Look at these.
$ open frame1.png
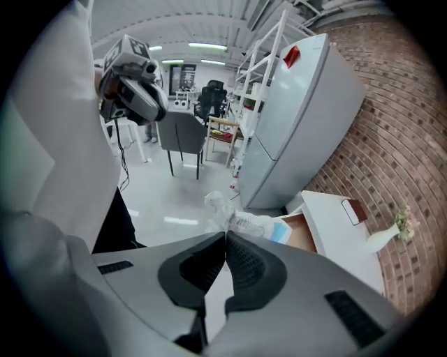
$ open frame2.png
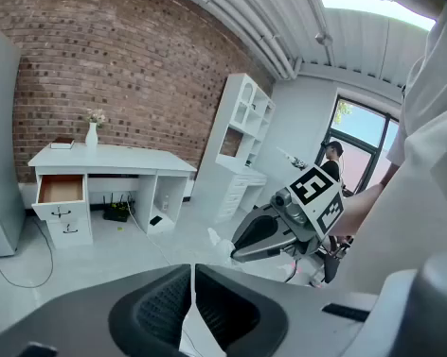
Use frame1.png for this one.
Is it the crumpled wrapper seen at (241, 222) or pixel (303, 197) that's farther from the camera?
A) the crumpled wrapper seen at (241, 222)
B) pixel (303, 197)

B

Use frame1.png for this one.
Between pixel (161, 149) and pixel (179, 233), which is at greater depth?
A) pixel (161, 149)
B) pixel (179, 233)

A

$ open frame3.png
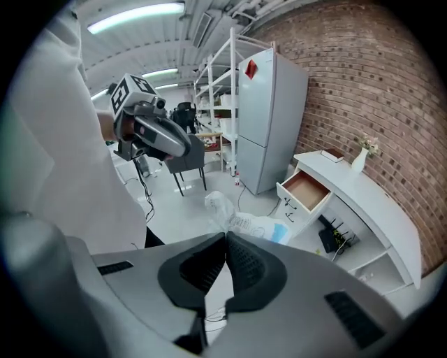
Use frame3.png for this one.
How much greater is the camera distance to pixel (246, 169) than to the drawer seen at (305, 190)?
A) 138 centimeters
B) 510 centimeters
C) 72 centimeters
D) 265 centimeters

C

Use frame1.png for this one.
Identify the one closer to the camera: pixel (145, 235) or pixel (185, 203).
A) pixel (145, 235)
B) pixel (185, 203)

A

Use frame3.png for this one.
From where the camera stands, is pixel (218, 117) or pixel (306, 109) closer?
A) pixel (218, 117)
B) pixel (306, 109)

B

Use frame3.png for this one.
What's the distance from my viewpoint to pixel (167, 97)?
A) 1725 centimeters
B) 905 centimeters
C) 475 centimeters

C

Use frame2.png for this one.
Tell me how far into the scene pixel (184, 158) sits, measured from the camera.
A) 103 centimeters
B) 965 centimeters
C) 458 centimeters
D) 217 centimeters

D

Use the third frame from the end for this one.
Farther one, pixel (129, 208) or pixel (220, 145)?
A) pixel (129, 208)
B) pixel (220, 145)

B

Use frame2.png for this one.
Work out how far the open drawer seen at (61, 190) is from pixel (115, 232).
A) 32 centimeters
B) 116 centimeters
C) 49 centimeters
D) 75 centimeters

D

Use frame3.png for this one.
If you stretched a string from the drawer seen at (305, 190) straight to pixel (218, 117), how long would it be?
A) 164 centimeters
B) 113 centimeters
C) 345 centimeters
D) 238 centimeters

D

